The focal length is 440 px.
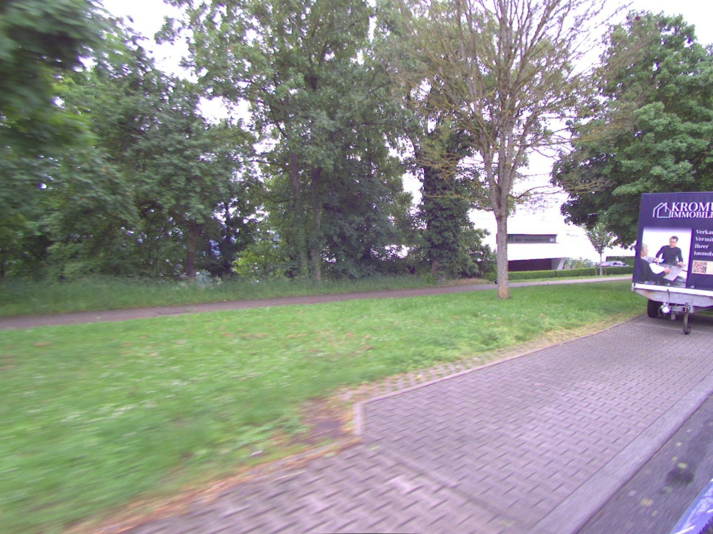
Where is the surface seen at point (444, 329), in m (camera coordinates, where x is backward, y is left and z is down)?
(-7.70, -1.54, 1.06)

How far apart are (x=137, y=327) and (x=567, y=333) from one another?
8120mm

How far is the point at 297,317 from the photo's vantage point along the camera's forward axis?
9.31 meters

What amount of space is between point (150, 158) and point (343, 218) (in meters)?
8.64

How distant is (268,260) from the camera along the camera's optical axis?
143 feet

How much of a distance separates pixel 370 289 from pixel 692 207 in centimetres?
1230

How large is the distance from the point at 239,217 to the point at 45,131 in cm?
2264

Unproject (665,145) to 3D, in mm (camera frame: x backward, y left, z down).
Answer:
(-15057, -10797, -4079)

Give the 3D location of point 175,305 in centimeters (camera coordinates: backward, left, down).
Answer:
(-1390, 559, 113)

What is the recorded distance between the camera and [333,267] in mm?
21651

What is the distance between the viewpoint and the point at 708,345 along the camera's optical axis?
24.8 ft

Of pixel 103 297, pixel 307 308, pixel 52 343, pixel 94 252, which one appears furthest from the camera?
pixel 94 252

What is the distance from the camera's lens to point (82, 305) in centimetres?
1251

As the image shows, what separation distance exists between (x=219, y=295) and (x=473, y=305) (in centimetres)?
879

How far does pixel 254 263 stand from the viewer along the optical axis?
42.9 m

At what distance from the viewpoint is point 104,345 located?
275 inches

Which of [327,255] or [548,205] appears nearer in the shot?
[548,205]

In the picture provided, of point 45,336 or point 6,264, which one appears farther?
point 6,264

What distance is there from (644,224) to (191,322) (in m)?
10.00

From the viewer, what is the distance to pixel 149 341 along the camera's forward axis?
7.02 metres

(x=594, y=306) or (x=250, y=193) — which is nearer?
(x=594, y=306)

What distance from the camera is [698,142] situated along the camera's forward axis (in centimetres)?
1529

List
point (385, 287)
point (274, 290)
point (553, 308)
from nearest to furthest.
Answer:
point (553, 308)
point (274, 290)
point (385, 287)
